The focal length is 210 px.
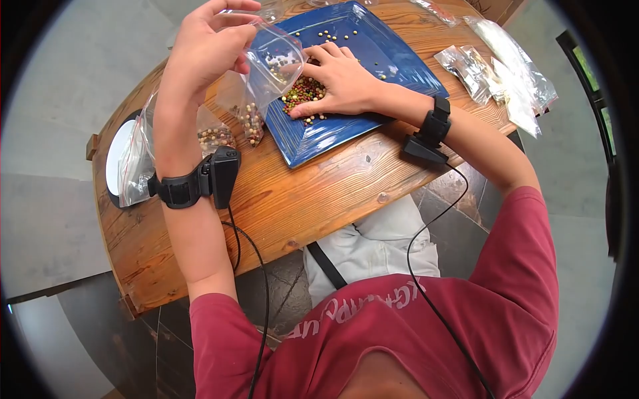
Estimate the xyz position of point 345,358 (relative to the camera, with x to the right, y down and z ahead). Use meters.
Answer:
(0.042, 0.169, 0.185)

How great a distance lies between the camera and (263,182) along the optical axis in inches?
12.52

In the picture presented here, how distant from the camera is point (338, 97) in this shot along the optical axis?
256 mm

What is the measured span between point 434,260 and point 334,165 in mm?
323

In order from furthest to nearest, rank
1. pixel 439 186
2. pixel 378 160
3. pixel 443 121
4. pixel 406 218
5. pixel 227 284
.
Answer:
pixel 439 186, pixel 406 218, pixel 378 160, pixel 227 284, pixel 443 121

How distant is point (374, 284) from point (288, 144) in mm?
271

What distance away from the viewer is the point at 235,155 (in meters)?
0.186

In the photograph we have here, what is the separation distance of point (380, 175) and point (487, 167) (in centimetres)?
16.8

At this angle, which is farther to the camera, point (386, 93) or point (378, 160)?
point (378, 160)

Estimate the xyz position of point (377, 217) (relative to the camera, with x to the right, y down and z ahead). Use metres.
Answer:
(0.141, 0.014, 0.406)

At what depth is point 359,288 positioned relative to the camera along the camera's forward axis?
331 millimetres

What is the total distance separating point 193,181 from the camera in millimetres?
180

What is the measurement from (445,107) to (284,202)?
0.272 meters

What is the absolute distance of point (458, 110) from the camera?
19.2cm

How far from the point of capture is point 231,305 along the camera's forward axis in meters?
0.226

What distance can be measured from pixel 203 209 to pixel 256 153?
14.5 centimetres

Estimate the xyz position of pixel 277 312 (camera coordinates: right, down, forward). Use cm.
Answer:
(-18.6, 60.7, 110.2)

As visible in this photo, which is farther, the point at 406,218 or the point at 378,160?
the point at 406,218

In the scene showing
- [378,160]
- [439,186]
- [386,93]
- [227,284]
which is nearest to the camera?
[386,93]

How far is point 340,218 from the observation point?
30.6 centimetres

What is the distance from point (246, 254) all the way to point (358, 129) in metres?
0.265

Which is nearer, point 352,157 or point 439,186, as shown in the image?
point 352,157

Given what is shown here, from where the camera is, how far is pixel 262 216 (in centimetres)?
31.9
